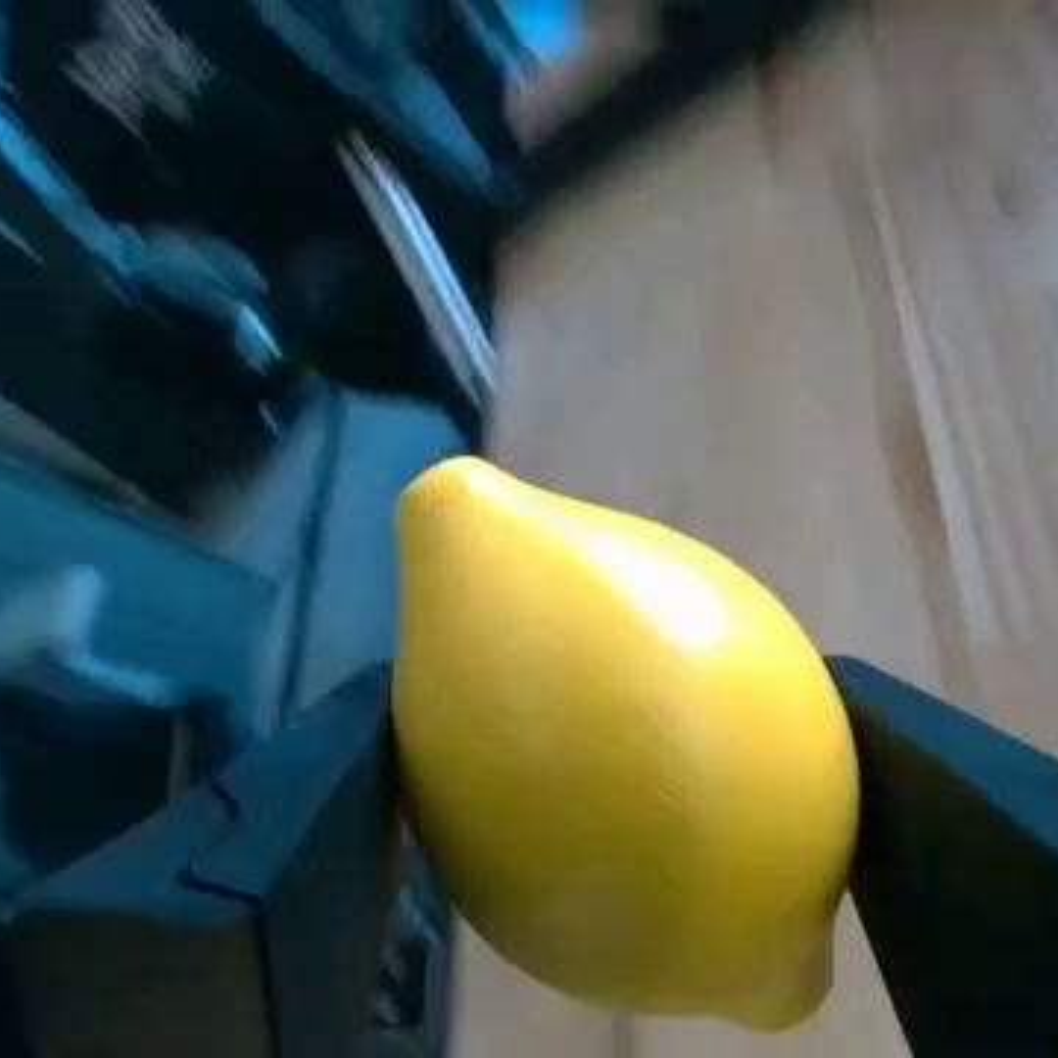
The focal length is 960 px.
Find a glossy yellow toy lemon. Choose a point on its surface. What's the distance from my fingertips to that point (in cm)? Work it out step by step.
Where the fingertips would meet: pixel (628, 690), depth ~ 10.9 cm
Glossy yellow toy lemon: pixel (618, 709), depth ~ 8.0 cm
Forward = object depth - fingertip depth = 8.0 - 10.9 = -2.9 cm
Right of the fingertips ~ -0.4 cm
Down from the fingertips ~ -0.3 cm
Total distance = sqrt(forward**2 + right**2 + down**2) = sqrt((-2.9)**2 + (-0.4)**2 + (-0.3)**2) = 2.9 cm
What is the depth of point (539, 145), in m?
0.59
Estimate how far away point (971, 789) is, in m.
0.07
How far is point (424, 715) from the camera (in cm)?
8.7
